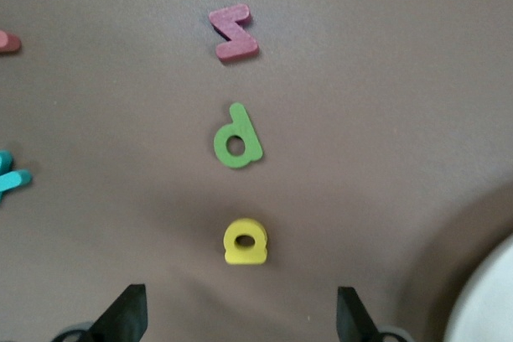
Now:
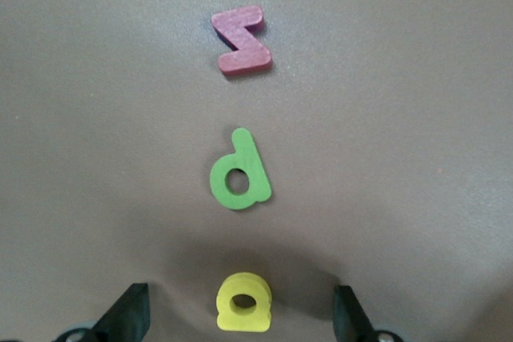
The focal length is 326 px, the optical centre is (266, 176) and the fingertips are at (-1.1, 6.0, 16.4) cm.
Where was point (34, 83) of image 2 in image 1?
[67, 74]
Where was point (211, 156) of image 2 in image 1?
[214, 126]
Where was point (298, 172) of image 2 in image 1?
[283, 136]
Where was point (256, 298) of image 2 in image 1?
[255, 238]
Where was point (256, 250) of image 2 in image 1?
[253, 199]
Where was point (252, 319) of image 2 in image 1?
[252, 254]
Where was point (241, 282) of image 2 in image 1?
[242, 226]
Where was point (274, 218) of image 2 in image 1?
[266, 173]
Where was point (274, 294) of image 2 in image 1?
[269, 233]
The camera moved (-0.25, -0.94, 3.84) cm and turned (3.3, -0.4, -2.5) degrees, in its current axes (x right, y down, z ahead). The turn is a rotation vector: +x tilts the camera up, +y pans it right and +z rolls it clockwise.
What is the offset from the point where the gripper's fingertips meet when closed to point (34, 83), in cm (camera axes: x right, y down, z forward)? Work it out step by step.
In image 1: (67, 74)
Lens distortion: small
Without the rotation = (67, 74) rotated by (-3.3, 0.4, 2.5) degrees = (78, 86)
Shift in x = 78 - 34 = 44 px
Pixels from centre = 78 - 266 = -188 px
Depth = (focal length * move right - pixels from centre * move ahead) / shift = (326 * (-0.25) - (-188) * 3.84) / 44 = (-81.5 - (-721.92)) / 44 = 640.42 / 44 = 14.6 cm
Right of the camera = (x - centre x) * depth / focal length = (34 - 266) * 14.6 / 326 = -10.4 cm
Down from the camera = (y - centre y) * depth / focal length = (83 - 176) * 14.6 / 326 = -4.2 cm
From the fingertips = (right, down, depth) - fingertips = (-10.4, -4.2, 14.6) - (-1.1, 6.0, 16.4) = (-9.3, -10.2, -1.8) cm
Between the fingers? no
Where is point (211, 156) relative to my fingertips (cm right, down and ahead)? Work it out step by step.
In image 1: (214, 126)
Lens distortion: small
Without the rotation = (214, 126) rotated by (-3.3, 0.4, 2.5) degrees = (219, 143)
Shift in y = 143 - 156 = -13 px
Pixels from centre = 143 - 176 = -33 px
Depth = (focal length * move down - pixels from centre * move ahead) / shift = (326 * (-0.94) - (-33) * 3.84) / (-13) = (-306.44 - (-126.72)) / (-13) = -179.72 / (-13) = 13.8 cm
Right of the camera = (x - centre x) * depth / focal length = (211 - 266) * 13.8 / 326 = -2.3 cm
Down from the camera = (y - centre y) * depth / focal length = (156 - 176) * 13.8 / 326 = -0.8 cm
From the fingertips = (right, down, depth) - fingertips = (-2.3, -0.8, 13.8) - (-1.1, 6.0, 16.4) = (-1.2, -6.8, -2.6) cm
Between the fingers? no
